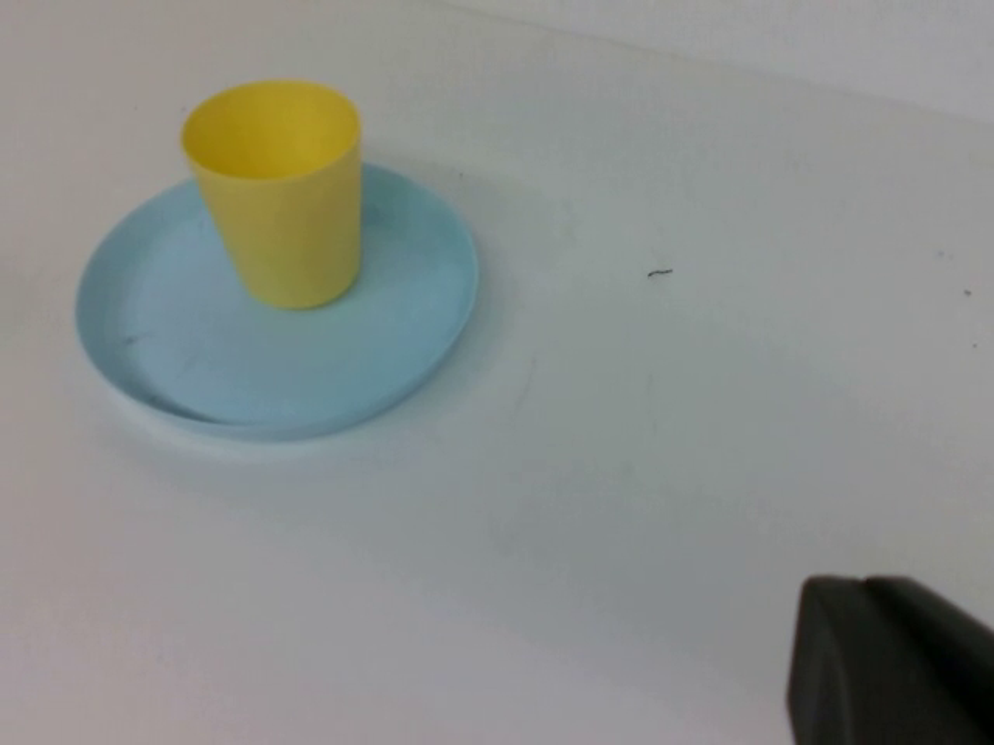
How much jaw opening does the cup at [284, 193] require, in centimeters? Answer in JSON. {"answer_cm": 7}
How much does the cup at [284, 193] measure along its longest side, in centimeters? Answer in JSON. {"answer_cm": 10}
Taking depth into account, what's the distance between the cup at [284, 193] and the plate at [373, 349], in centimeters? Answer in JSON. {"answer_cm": 9}
